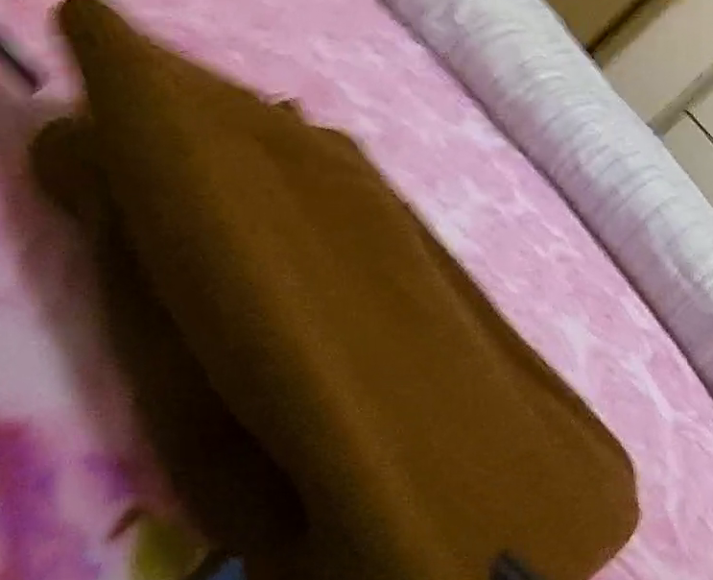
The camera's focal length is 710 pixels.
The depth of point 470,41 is 91 cm.
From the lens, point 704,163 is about 208 cm away.
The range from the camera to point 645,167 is 83 cm.
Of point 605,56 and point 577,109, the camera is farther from point 605,56.
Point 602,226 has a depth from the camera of 81 cm.
